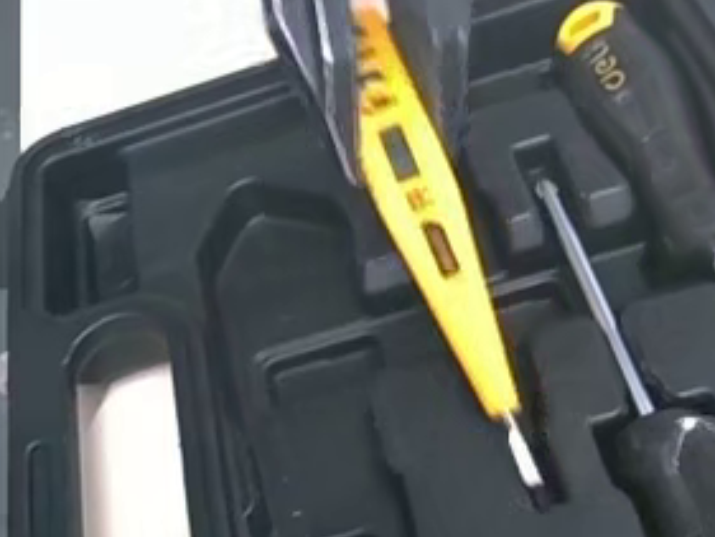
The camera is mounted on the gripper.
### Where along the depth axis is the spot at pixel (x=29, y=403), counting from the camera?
22.6 centimetres

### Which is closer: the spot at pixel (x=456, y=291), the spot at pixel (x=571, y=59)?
The spot at pixel (x=456, y=291)

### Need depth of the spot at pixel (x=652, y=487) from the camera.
19.4 centimetres

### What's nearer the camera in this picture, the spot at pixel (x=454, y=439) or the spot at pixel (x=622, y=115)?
The spot at pixel (x=454, y=439)

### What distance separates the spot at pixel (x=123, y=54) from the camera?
33.8 centimetres

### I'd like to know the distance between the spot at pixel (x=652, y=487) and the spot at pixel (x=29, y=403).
13.7 centimetres

